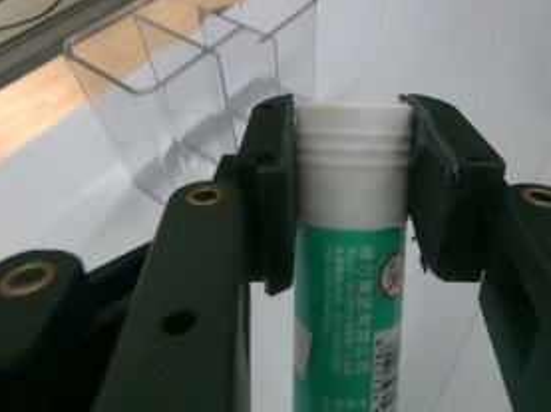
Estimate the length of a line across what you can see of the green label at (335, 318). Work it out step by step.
Actual size: about 2.4 cm
Edges: (296, 318), (397, 320)
Size in the image = sqrt((397 - 296)^2 + (320 - 318)^2) = 101 px
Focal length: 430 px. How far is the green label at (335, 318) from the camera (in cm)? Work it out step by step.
Distance from the camera = focal length * actual size / size in the image = 430 * 2.4 / 101 = 10.2 cm
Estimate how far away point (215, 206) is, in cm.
7.6
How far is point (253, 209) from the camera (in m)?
0.084
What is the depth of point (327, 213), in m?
0.098
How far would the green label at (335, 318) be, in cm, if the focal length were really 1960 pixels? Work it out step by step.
Distance from the camera = focal length * actual size / size in the image = 1960 * 2.4 / 101 = 46.6 cm
